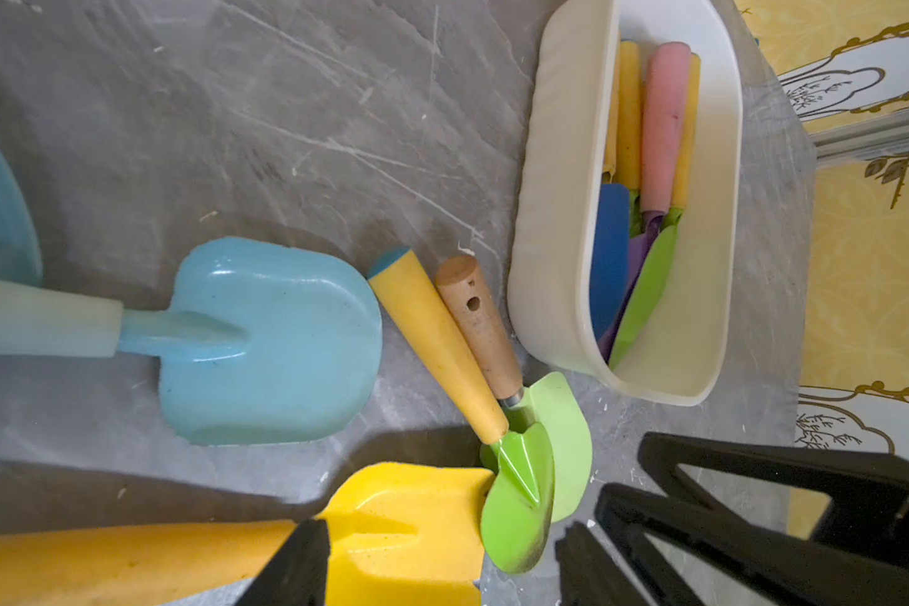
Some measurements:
(1) Which direction in the camera image, right or left, would you advise sending the gripper so it ends up farther from the yellow shovel at (4,588)?
Solution: right
(2) Which of the gripper's sides, left or right, faces the yellow shovel at (4,588) from the wrist camera's view?
Solution: left
(3) If the picture stays fixed, which way must the frame move to put the blue shovel at (263,338) in the centre, right or left?
Solution: left
